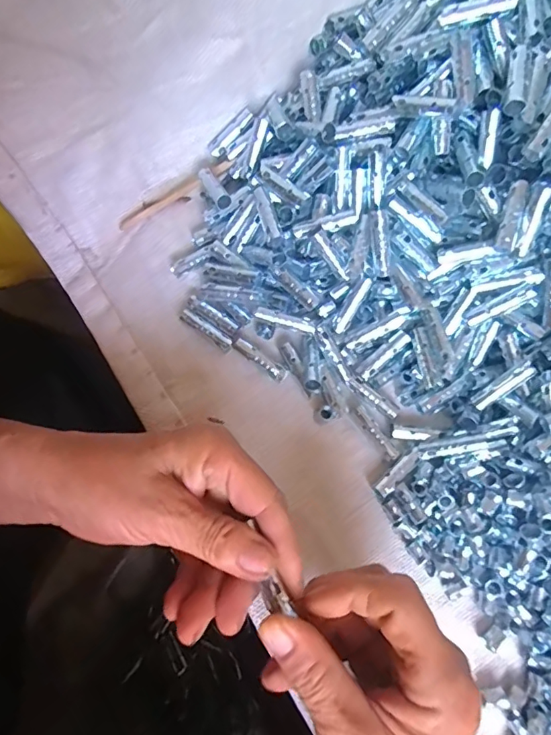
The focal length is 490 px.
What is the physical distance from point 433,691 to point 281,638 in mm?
60

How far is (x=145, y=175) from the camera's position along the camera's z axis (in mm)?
340

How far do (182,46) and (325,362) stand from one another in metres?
0.201

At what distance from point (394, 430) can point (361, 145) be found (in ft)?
0.583

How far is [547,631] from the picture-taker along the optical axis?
281 millimetres

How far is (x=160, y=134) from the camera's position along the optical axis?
1.059 feet

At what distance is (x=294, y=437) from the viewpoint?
1.025ft

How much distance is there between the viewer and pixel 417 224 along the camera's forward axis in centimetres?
29.7

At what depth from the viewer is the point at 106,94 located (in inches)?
10.85

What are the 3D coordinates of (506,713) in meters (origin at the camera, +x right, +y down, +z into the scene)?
(0.129, 0.193, 0.281)

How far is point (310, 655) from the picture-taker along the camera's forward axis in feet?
0.656

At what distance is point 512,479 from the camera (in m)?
0.293

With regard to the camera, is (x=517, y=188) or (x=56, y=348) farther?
(x=56, y=348)

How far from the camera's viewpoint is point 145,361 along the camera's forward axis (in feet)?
1.033

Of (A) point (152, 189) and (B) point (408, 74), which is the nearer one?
(B) point (408, 74)

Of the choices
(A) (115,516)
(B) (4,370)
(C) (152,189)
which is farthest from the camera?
(B) (4,370)

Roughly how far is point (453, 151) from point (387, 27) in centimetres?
8.3

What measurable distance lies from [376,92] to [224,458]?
9.51 inches

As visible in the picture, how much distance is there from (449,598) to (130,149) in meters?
0.344

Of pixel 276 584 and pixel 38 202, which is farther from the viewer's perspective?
pixel 38 202

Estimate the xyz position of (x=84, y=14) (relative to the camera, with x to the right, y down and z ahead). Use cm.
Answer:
(-9.1, -16.8, 22.8)

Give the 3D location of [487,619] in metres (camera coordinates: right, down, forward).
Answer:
(0.124, 0.148, 0.293)

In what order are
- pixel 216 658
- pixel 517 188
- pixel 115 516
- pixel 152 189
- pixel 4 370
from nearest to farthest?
pixel 115 516 → pixel 517 188 → pixel 152 189 → pixel 4 370 → pixel 216 658
